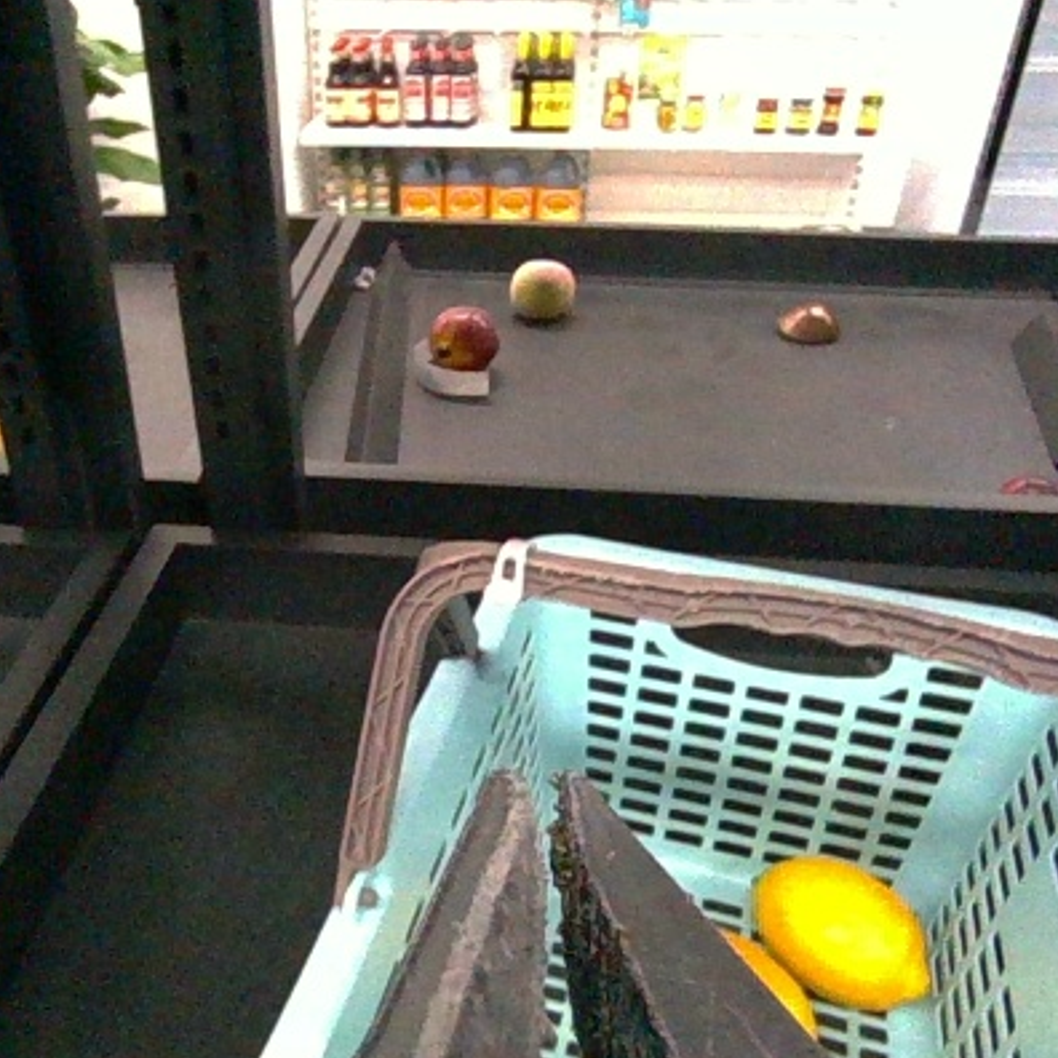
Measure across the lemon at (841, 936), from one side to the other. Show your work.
True span ≈ 6.2 cm
Opposite edges: (800, 978), (891, 887)
Span in the image = √((891 − 800)² + (978 − 887)²) = 129 px
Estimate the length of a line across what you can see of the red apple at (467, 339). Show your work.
True span ≈ 7.6 cm
Opposite edges: (428, 339), (498, 339)
Span in the image = 498 − 428 = 70 px
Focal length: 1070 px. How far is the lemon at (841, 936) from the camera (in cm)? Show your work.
Depth = focal length × true span ÷ span in the image = 1070 × 6.2 ÷ 129 = 51.4 cm
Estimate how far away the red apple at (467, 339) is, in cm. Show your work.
Depth = focal length × true span ÷ span in the image = 1070 × 7.6 ÷ 70 = 116.2 cm
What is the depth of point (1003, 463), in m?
1.047
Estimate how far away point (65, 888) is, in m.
0.599
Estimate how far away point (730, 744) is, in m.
0.558
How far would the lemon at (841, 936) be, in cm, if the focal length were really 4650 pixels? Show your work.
Depth = focal length × true span ÷ span in the image = 4650 × 6.2 ÷ 129 = 223.5 cm
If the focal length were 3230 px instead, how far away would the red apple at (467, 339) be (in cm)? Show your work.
Depth = focal length × true span ÷ span in the image = 3230 × 7.6 ÷ 70 = 350.7 cm
